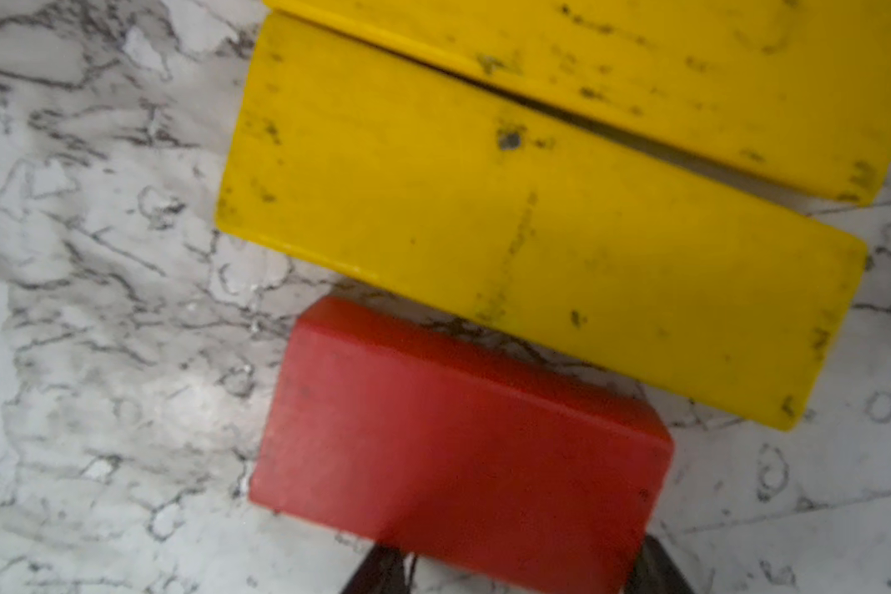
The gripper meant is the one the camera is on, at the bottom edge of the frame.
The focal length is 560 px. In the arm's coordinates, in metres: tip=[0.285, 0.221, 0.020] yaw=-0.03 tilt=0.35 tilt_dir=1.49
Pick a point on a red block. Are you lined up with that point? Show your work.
Red block: pixel (459, 456)
Spot straight below the gripper: (525, 579)
Gap right in the image ≈ -0.010 m
Gap up in the image ≈ 0.023 m
Image right, in the arm's axes = (cos(yaw), sin(yaw)) = (cos(-0.03), sin(-0.03)) = (1.000, -0.030)
Image up, in the arm's axes = (-sin(yaw), cos(yaw)) = (0.030, 1.000)
Move = gap right × image right + gap up × image up = -0.010 × (1.000, -0.030) + 0.023 × (0.030, 1.000) = (-0.009, 0.023) m
Target = tip + move = (0.285, 0.221) + (-0.009, 0.023) = (0.276, 0.244) m
Distance to move = √((-0.009)² + 0.023²) = 0.025 m
Lined up (within 0.02 m)? 0.025 ≥ 0.02, so no
